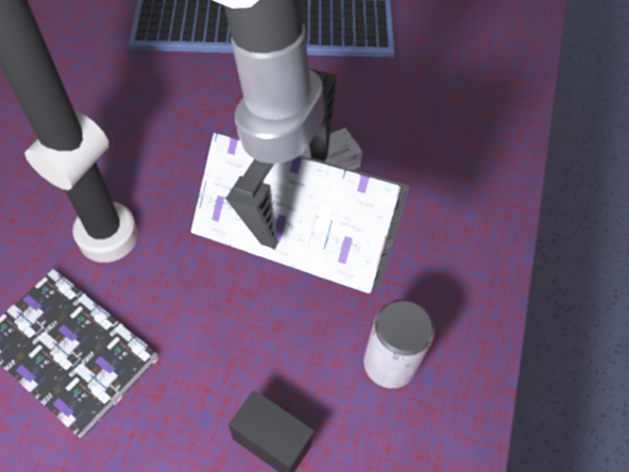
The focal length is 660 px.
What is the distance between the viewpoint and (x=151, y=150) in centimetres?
97.9

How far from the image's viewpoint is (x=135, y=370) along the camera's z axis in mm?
789

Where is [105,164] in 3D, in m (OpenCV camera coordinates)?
(-0.307, -0.105, 0.964)

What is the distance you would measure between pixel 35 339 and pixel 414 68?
70.4 centimetres

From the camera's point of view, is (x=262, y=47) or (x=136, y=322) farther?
(x=136, y=322)

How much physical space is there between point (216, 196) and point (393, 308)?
0.843 ft

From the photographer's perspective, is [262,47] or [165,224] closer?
[262,47]

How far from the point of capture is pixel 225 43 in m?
1.078

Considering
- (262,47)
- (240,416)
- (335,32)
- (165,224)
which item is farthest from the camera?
(335,32)

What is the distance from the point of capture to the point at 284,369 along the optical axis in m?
0.816

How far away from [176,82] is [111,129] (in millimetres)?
133

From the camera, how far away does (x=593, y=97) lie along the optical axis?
6.464ft

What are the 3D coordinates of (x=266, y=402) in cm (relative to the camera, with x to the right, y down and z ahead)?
(-5.3, 18.3, 72.5)

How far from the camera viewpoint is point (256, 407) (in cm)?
72.2

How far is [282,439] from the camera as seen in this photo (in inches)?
27.77

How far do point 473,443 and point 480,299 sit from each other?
0.191 m

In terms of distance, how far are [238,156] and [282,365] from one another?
13.35 inches

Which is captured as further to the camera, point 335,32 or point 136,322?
point 335,32

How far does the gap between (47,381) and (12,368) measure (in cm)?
4.7

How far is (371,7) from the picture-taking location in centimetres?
112.8

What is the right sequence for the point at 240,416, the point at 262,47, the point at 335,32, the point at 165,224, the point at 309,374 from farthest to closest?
the point at 335,32 > the point at 165,224 > the point at 309,374 > the point at 240,416 > the point at 262,47

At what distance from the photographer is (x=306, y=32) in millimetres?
1092

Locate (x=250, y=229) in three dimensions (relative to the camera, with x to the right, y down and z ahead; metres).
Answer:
(-0.050, -0.005, 0.510)
